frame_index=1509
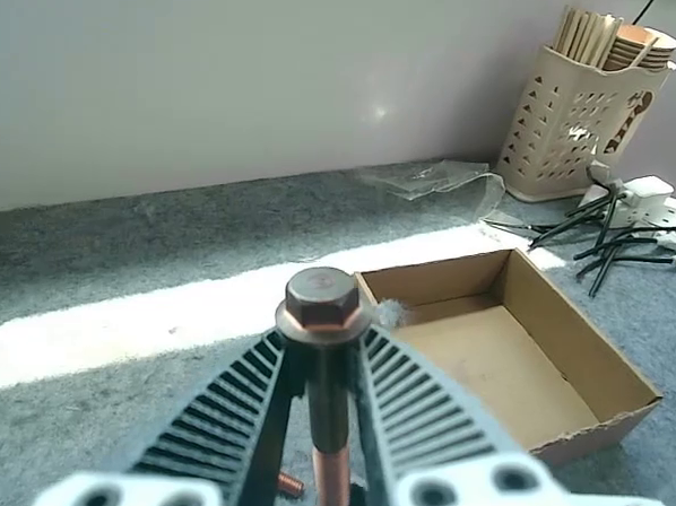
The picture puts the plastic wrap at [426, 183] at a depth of 60.3 centimetres.
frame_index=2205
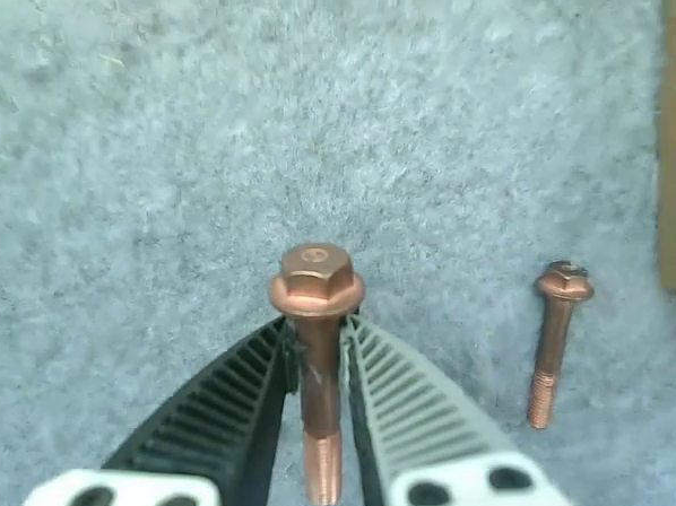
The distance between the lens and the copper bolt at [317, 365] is 12.1 centimetres.
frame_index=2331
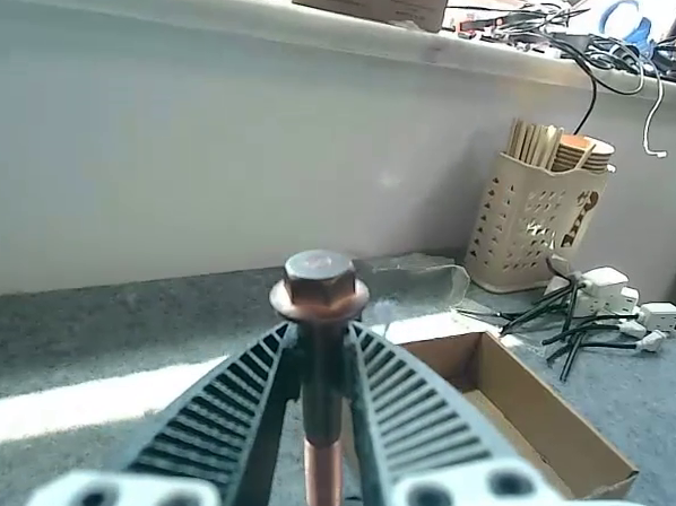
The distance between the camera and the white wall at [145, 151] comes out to 45.1 centimetres.
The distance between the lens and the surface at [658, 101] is 70.5 centimetres.
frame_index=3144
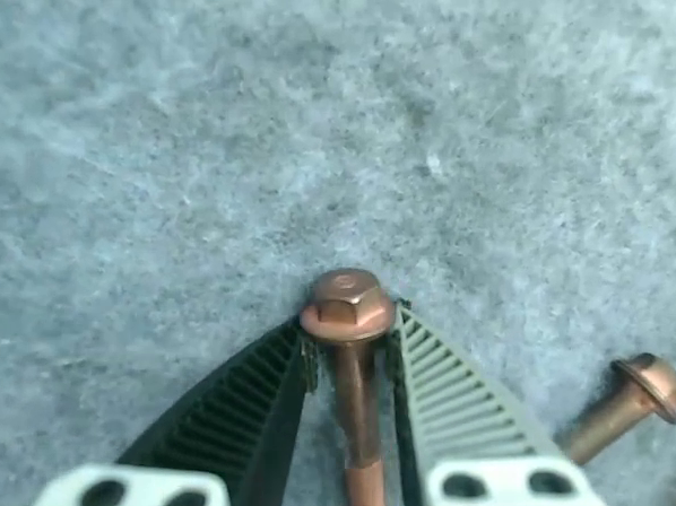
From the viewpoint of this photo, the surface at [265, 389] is 10.0 centimetres away.
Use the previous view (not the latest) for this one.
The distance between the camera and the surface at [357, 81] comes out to 52.1 centimetres.
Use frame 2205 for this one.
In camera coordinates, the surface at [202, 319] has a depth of 21.0 centimetres.
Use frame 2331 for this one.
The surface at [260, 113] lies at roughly 48.7 centimetres from the camera.
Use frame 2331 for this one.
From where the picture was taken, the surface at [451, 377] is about 45.1 centimetres away.
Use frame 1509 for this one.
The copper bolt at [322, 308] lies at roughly 11.4 centimetres from the camera.
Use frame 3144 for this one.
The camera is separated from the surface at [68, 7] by 8.8 centimetres.
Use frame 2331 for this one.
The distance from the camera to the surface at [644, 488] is 38.6 centimetres.
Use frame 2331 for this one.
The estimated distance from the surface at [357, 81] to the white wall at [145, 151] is 22.0 centimetres.
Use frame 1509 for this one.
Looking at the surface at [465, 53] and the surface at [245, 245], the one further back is the surface at [465, 53].
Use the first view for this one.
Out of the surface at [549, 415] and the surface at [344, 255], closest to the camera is the surface at [549, 415].
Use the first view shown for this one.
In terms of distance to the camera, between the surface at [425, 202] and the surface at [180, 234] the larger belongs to the surface at [425, 202].
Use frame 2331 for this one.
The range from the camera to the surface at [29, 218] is 42.5 centimetres.
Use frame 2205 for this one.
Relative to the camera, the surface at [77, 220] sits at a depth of 19.7 centimetres.
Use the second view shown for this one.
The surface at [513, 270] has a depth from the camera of 20.1 centimetres.
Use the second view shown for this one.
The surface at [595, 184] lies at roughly 18.9 centimetres from the camera.
